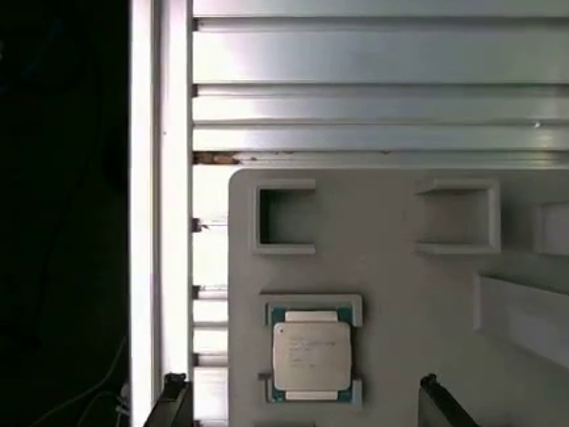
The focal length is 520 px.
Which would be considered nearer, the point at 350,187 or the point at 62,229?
the point at 350,187

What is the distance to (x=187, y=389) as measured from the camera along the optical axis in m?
0.14

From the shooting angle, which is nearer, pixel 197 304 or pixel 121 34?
pixel 197 304

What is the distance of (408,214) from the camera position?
11.89 inches

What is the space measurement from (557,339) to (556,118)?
0.15m

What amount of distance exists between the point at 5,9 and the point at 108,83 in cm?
28.2

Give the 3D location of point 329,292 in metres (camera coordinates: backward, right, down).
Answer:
(-0.300, 0.025, 0.045)

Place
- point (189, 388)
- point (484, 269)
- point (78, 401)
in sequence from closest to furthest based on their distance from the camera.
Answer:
point (189, 388) < point (484, 269) < point (78, 401)

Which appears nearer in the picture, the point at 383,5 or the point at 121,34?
the point at 383,5

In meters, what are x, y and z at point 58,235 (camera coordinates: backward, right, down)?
(-1.119, -0.494, 0.049)

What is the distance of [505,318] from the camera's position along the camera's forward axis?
10.49 inches

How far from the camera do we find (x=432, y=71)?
311 mm

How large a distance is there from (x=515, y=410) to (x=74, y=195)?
3.362 feet

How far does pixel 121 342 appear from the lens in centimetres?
111.9

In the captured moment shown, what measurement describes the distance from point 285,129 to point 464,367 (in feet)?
0.57

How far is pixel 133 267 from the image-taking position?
0.31 m

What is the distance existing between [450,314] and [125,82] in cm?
100.2

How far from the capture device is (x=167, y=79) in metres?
0.31

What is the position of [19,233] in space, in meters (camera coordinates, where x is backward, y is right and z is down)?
(-1.117, -0.581, 0.043)

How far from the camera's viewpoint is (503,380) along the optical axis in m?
0.30

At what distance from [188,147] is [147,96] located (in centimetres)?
3.9

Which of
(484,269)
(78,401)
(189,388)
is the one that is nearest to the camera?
(189,388)

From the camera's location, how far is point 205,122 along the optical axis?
31.1cm
